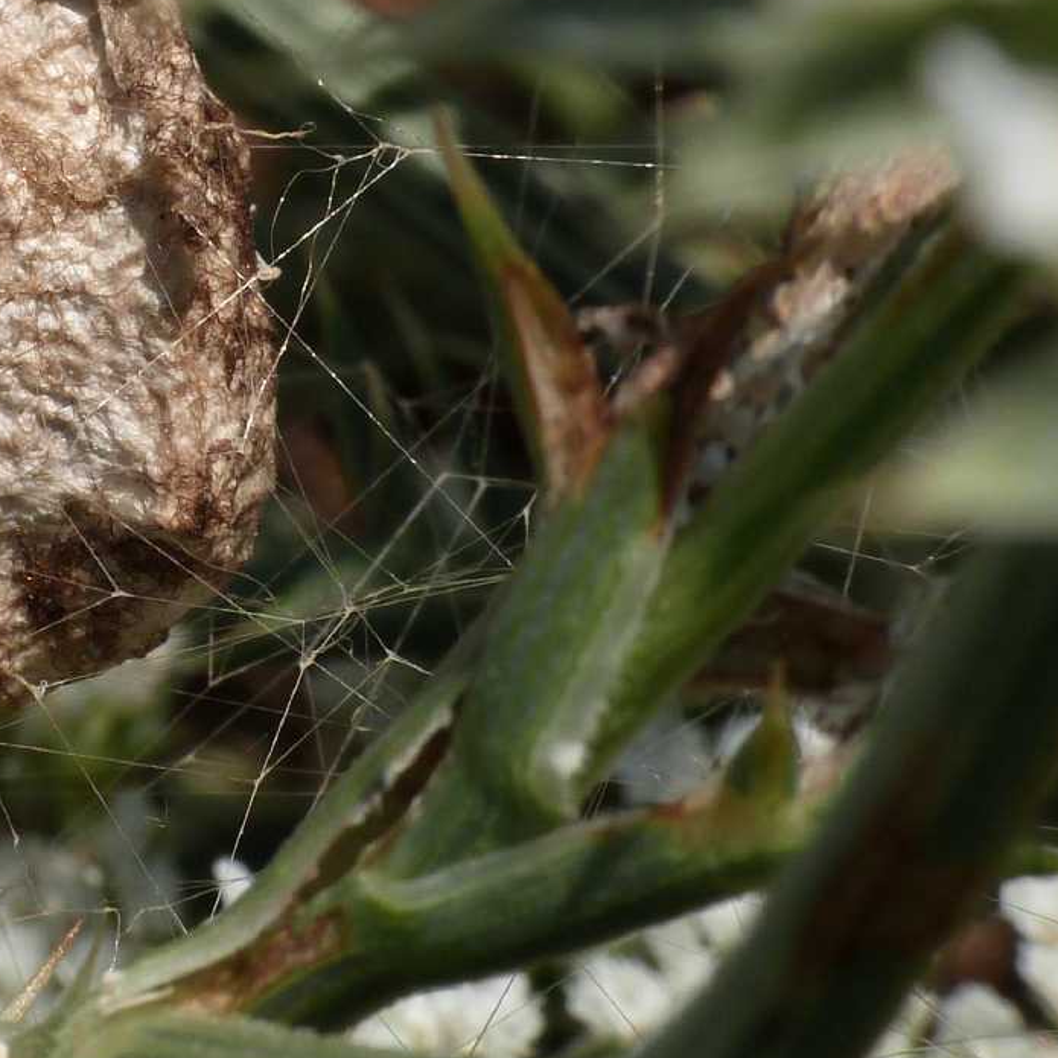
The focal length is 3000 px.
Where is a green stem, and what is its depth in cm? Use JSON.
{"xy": [815, 466], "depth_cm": 6.3}
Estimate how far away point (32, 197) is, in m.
0.08
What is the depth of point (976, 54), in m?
0.05
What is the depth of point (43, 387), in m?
0.08
